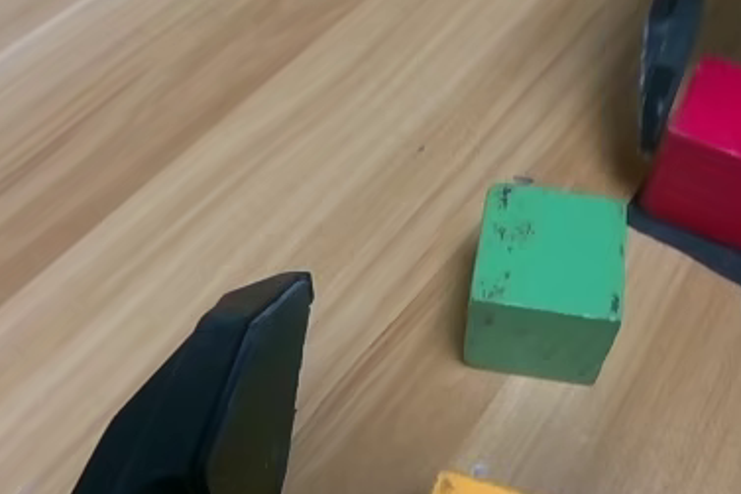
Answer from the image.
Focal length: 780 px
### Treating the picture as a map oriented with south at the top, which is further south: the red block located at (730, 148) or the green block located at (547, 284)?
The red block.

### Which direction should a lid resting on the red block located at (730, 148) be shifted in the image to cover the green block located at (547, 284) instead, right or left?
Left.

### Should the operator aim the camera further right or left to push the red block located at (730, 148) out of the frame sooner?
Left.

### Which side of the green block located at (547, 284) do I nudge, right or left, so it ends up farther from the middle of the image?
Left.

